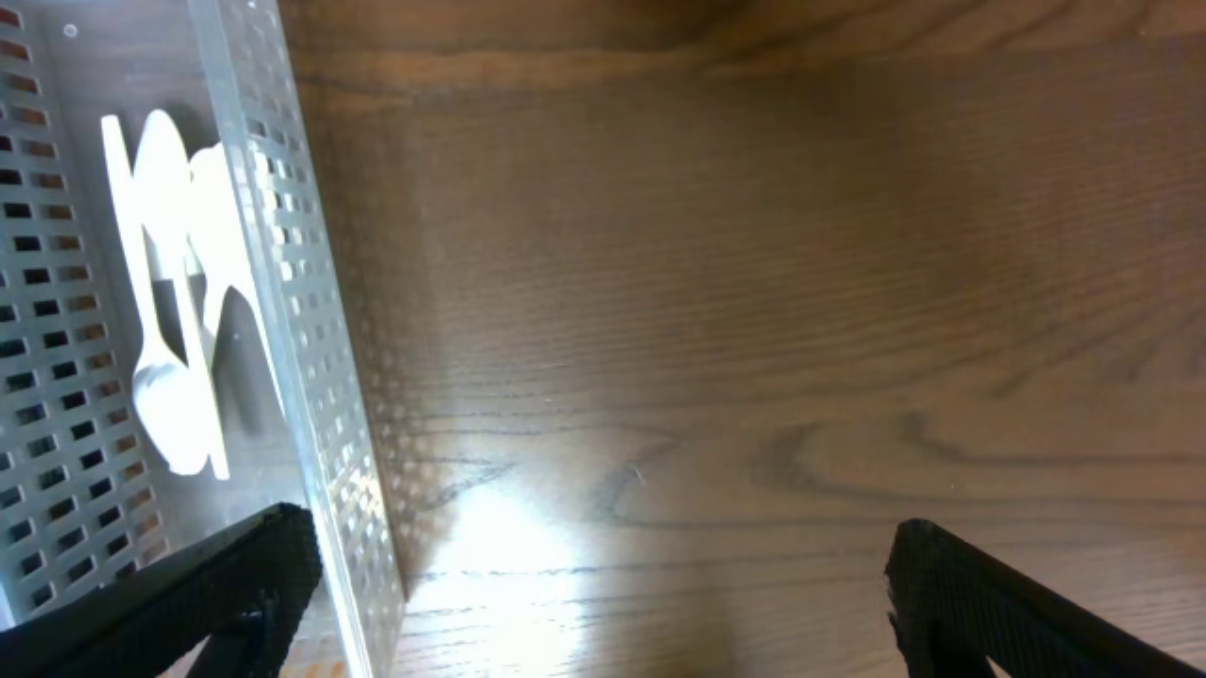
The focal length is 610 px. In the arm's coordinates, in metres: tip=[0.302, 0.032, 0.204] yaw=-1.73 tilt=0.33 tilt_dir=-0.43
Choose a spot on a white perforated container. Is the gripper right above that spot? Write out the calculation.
White perforated container: pixel (106, 57)
Spot straight below the gripper: (560, 357)
Offset right in the image ~ -0.201 m
Offset up in the image ~ 0.138 m
Image right, in the arm's axes = (cos(yaw), sin(yaw)) = (cos(-1.73), sin(-1.73)) = (-0.159, -0.987)
Image up, in the arm's axes = (-sin(yaw), cos(yaw)) = (0.987, -0.159)
Move = offset right * image right + offset up * image up = -0.201 * (-0.159, -0.987) + 0.138 * (0.987, -0.159) = (0.168, 0.176) m
Target = tip + move = (0.302, 0.032) + (0.168, 0.176) = (0.470, 0.208) m
Length of the move = sqrt(0.168**2 + 0.176**2) = 0.243 m
Lined up (within 0.02 m)? 0.243 >= 0.02, so no
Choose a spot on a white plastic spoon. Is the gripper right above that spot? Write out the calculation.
White plastic spoon: pixel (161, 373)
Spot straight below the gripper: (560, 357)
Offset right in the image ~ -0.186 m
Offset up in the image ~ -0.004 m
Image right, in the arm's axes = (cos(yaw), sin(yaw)) = (cos(-1.73), sin(-1.73)) = (-0.159, -0.987)
Image up, in the arm's axes = (-sin(yaw), cos(yaw)) = (0.987, -0.159)
Move = offset right * image right + offset up * image up = -0.186 * (-0.159, -0.987) + (-0.004) * (0.987, -0.159) = (0.026, 0.184) m
Target = tip + move = (0.302, 0.032) + (0.026, 0.184) = (0.328, 0.216) m
Length of the move = sqrt(0.026**2 + 0.184**2) = 0.186 m
Lined up (within 0.02 m)? 0.186 >= 0.02, so no
